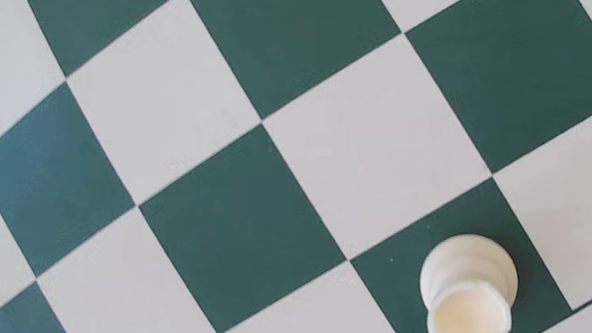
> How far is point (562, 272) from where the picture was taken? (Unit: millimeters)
Approx. 170 mm
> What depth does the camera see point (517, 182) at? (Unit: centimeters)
Approx. 17.0 cm
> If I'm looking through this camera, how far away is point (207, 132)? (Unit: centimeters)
Approx. 18.1 cm
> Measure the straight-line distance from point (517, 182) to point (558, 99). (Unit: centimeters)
Approx. 2.0 cm
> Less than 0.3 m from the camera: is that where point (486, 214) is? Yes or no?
Yes
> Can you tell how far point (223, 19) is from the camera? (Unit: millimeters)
Approx. 177 mm
